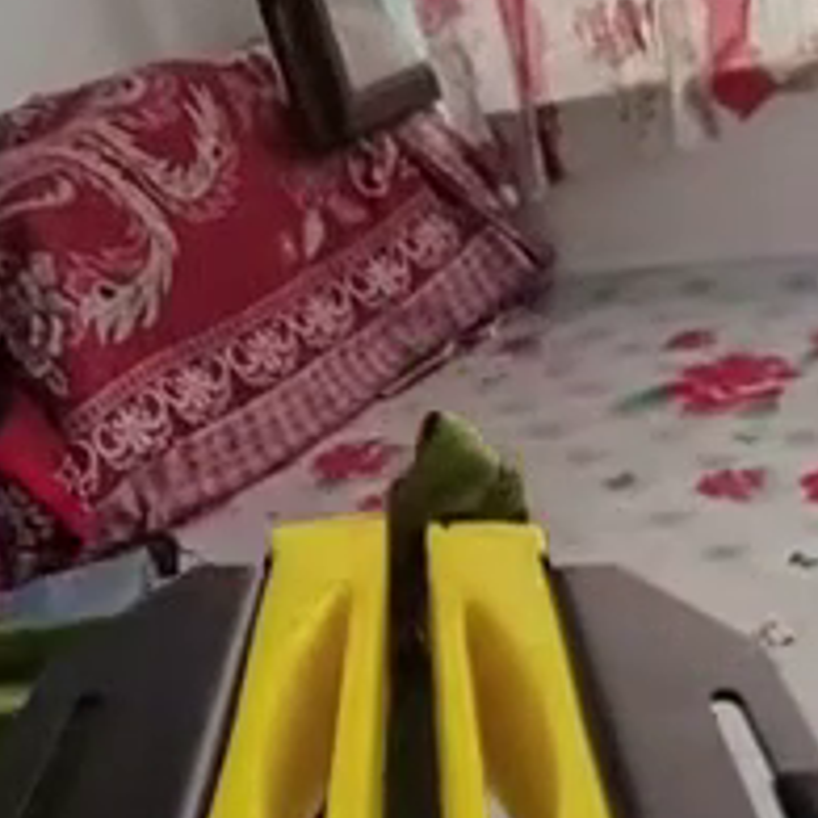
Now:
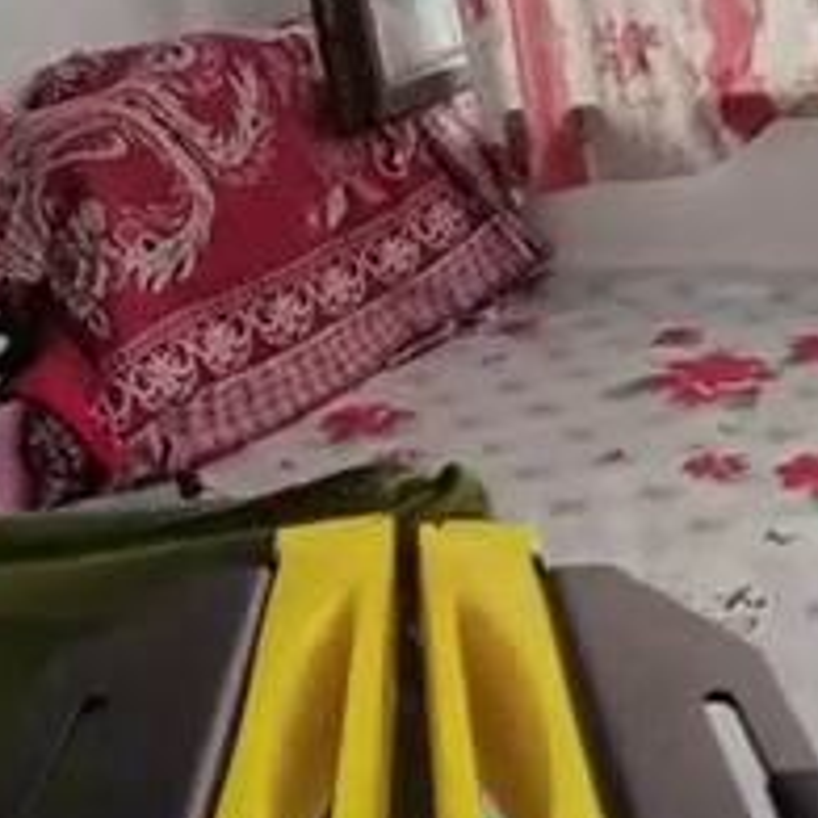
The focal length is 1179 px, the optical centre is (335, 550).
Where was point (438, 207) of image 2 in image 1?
[425, 222]
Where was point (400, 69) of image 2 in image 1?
[370, 79]
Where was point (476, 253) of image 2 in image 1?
[471, 267]
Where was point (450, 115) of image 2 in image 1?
[431, 122]
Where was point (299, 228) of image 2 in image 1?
[275, 259]
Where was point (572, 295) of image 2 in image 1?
[576, 304]
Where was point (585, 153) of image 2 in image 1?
[580, 149]
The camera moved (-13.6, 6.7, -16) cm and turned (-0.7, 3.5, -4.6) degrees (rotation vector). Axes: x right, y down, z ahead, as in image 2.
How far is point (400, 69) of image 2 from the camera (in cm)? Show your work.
Match in image 1: (370, 79)
Lens distortion: too large to triangulate
Estimated depth ~ 276.7 cm
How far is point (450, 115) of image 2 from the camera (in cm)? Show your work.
Match in image 1: (431, 122)
Lens distortion: too large to triangulate
Estimated depth ~ 290.2 cm
